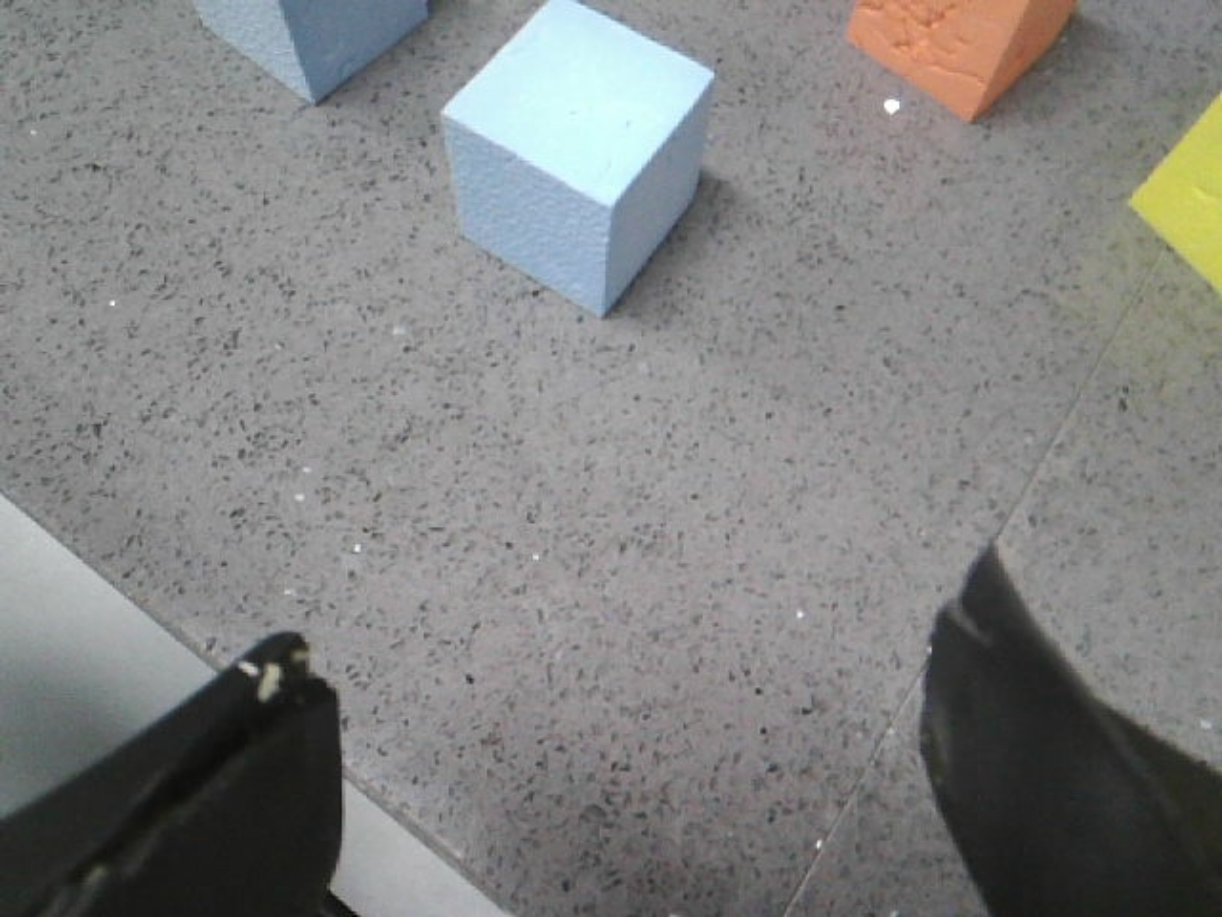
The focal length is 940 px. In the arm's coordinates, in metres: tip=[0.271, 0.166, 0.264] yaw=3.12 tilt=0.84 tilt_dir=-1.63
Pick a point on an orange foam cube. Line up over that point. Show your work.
Orange foam cube: pixel (965, 48)
Going straight down, the gripper lands at: (606, 818)
Offset right in the image: about 0.128 m
Offset up in the image: about 0.247 m
Image right, in the arm's axes = (cos(yaw), sin(yaw)) = (cos(3.12), sin(3.12)) = (-1.000, 0.022)
Image up, in the arm's axes = (-sin(yaw), cos(yaw)) = (-0.022, -1.000)
Move = offset right * image right + offset up * image up = 0.128 * (-1.000, 0.022) + 0.247 * (-0.022, -1.000) = (-0.133, -0.244) m
Target = tip + move = (0.271, 0.166) + (-0.133, -0.244) = (0.138, -0.078) m
Length of the move = sqrt((-0.133)^2 + (-0.244)^2) = 0.278 m
Lined up before the move (within 0.02 m)? 0.278 >= 0.02, so no
